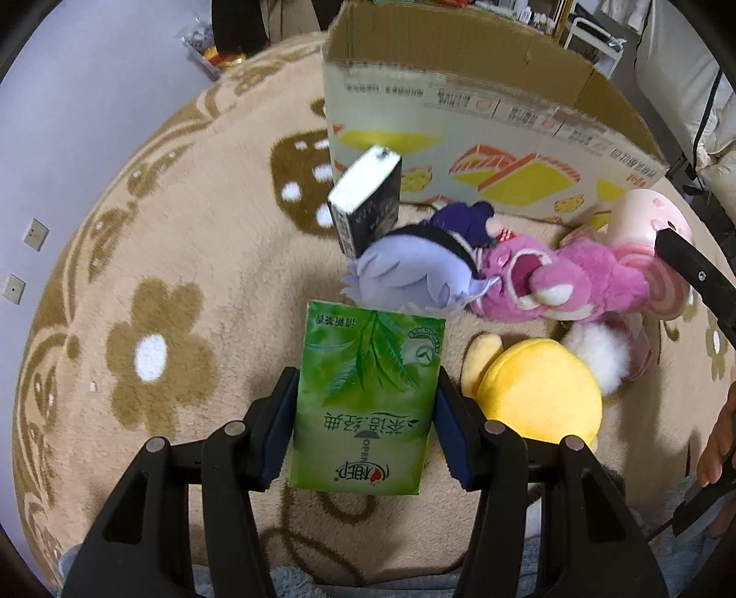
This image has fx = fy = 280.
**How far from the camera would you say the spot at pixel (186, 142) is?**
24.6 cm

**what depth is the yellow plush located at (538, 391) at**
12.8 cm

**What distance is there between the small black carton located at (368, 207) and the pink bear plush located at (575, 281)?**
11.5 cm

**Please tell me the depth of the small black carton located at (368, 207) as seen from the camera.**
14.0 cm

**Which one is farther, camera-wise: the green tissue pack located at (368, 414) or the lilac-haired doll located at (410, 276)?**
The lilac-haired doll

